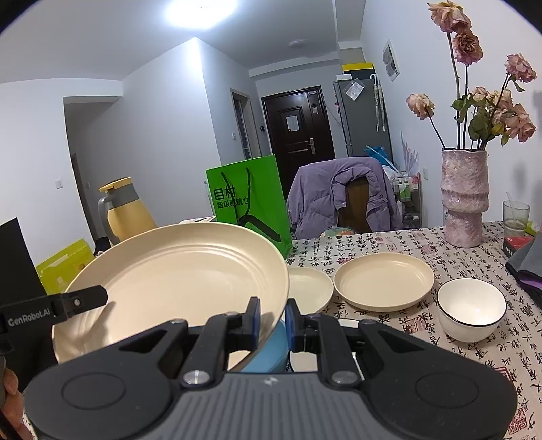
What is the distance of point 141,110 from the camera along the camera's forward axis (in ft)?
9.145

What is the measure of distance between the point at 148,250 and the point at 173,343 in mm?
177

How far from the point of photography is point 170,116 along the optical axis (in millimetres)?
2749

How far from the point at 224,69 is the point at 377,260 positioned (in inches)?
148.57

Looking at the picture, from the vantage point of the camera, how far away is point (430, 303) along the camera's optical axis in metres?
0.373

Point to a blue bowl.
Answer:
(268,352)

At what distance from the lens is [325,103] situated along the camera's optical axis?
14.092 ft

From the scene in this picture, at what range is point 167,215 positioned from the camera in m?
3.301

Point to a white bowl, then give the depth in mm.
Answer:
[471, 305], 296 mm

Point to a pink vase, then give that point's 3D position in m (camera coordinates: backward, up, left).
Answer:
(464, 200), at (-0.460, 0.104, -0.457)

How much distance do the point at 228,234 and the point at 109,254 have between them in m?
0.117

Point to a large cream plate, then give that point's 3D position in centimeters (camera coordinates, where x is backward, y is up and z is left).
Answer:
(176,278), at (-19.8, -2.8, 7.9)

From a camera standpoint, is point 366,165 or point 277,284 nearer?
point 277,284

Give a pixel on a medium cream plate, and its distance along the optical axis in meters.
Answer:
(383, 279), 0.483 meters

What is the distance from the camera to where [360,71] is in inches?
98.66

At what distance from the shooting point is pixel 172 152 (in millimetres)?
2933

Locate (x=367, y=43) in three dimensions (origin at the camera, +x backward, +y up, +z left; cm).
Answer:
(-227.0, 256.8, -122.9)

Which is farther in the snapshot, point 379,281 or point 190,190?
point 190,190

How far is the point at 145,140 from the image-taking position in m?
2.951

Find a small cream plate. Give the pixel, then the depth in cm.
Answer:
(308, 288), 52.1 cm

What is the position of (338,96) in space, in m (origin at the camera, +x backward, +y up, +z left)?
(-2.691, 1.859, -0.837)

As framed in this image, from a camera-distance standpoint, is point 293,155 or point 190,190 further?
point 293,155

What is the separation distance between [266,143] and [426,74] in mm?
3890
